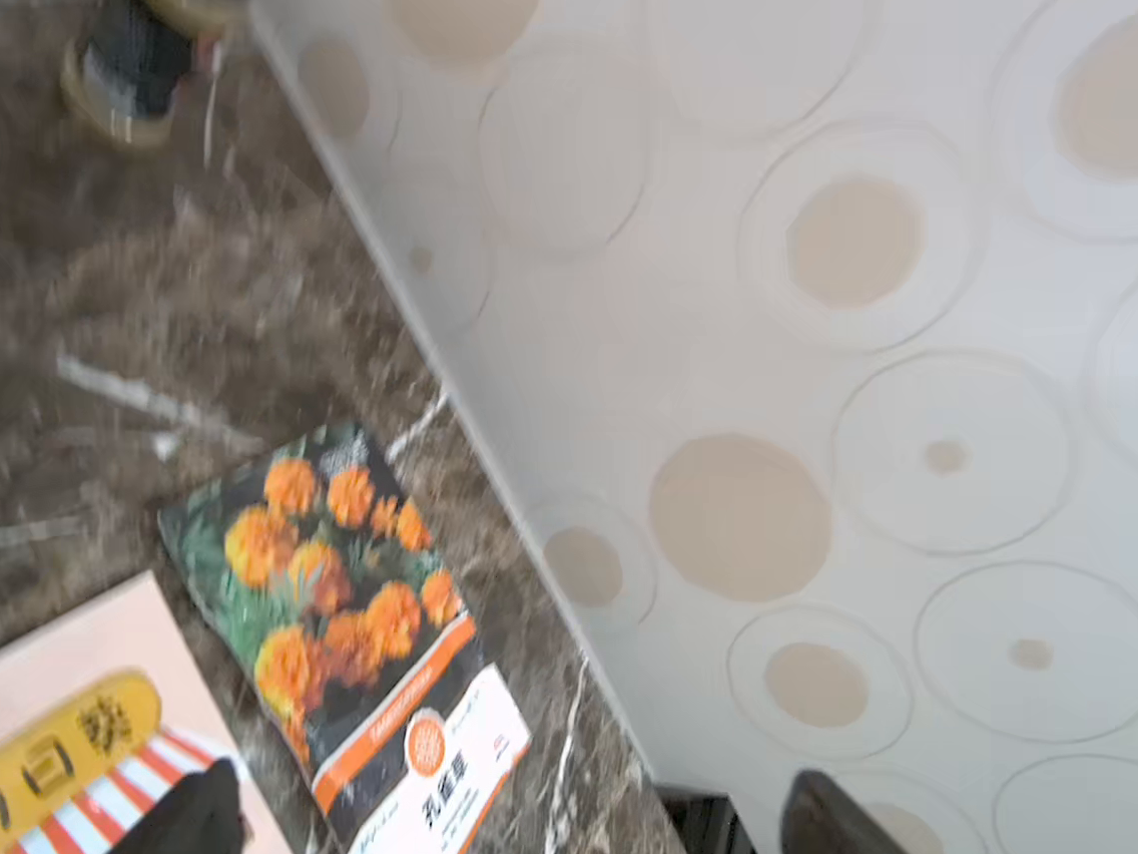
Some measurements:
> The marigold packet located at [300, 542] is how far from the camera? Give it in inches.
10.9 inches
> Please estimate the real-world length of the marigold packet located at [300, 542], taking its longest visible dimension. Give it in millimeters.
176 millimeters
